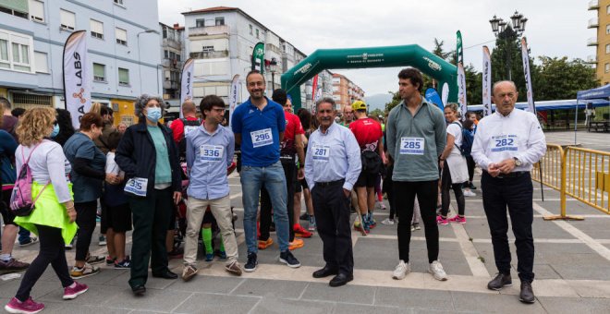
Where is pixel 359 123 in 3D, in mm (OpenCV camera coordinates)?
(804, -501, 6086)

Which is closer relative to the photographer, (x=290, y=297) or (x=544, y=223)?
(x=290, y=297)

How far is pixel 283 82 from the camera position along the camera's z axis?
13312 millimetres

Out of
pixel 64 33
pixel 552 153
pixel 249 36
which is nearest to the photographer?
pixel 552 153

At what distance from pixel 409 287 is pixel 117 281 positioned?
295 centimetres

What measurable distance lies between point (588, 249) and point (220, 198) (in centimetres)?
436

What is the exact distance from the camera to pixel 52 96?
23.6 meters

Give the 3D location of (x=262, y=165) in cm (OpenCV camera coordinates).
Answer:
(-46, 10, 449)

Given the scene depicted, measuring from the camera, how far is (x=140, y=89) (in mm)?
31297

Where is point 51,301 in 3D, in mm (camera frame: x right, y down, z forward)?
(-2327, 1327, 3756)

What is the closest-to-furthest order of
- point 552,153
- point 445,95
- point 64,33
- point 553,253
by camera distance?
point 553,253, point 552,153, point 445,95, point 64,33

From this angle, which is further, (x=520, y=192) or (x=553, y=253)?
(x=553, y=253)

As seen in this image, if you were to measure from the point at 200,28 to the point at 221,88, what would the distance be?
25.1ft

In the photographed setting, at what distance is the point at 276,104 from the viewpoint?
4598 millimetres

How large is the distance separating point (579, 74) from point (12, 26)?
5267cm

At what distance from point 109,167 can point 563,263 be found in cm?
495

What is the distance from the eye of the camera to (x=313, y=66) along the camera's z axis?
42.4ft

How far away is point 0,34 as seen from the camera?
2036cm

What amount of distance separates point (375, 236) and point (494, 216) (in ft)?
7.36

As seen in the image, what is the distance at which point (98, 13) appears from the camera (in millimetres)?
27391

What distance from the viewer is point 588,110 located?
111 ft

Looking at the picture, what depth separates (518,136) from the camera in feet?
11.9

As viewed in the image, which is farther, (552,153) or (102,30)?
(102,30)
